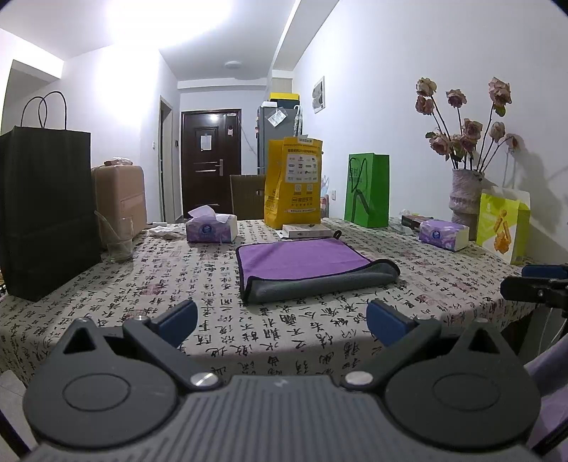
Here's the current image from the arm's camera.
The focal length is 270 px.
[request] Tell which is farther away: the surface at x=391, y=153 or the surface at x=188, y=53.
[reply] the surface at x=188, y=53
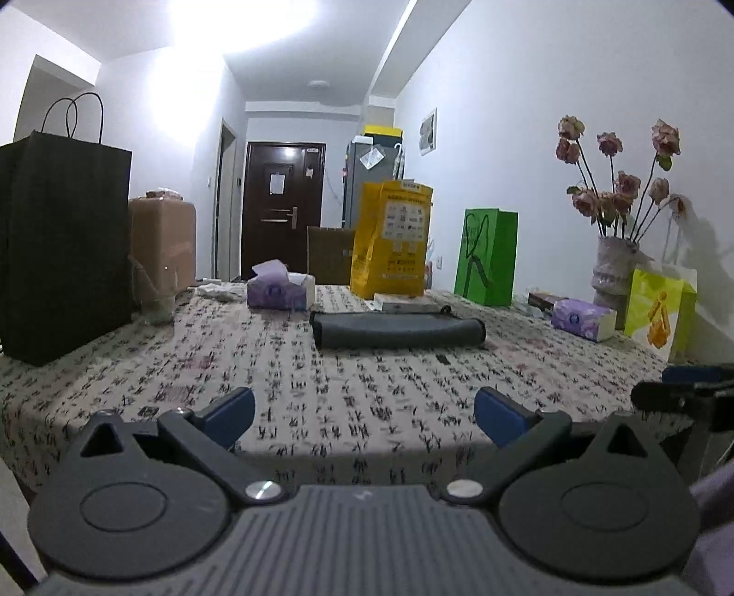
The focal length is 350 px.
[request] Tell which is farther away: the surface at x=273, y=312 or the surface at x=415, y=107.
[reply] the surface at x=415, y=107
